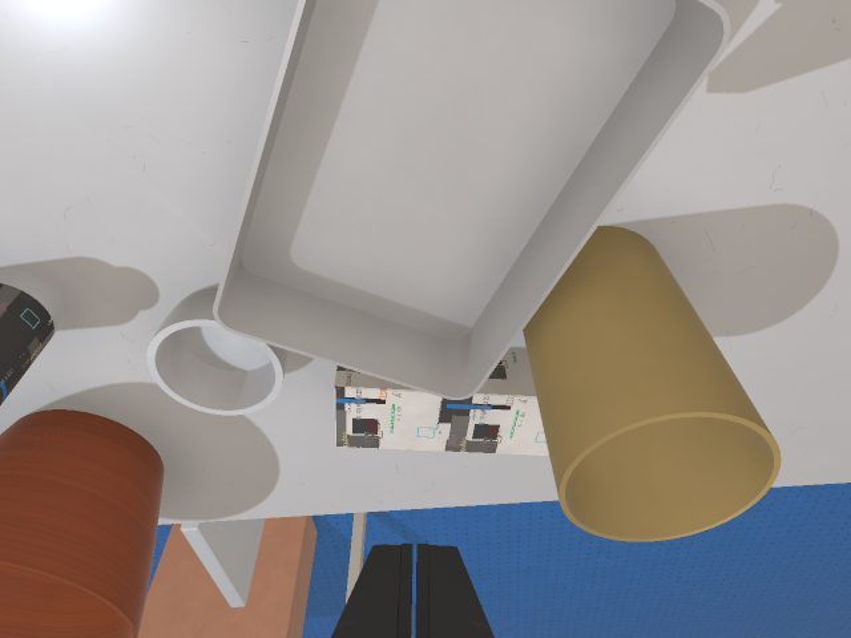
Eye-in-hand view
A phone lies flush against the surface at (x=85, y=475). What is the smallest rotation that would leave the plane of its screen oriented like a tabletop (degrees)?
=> about 78°
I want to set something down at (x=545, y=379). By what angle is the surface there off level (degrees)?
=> about 90°
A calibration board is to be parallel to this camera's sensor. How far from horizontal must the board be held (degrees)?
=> about 39°
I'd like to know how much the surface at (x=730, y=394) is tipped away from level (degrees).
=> about 90°
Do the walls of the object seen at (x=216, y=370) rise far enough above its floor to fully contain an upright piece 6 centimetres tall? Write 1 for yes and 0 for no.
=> 0
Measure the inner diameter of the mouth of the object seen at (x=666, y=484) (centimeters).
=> about 8 centimetres
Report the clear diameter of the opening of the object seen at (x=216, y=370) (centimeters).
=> about 7 centimetres
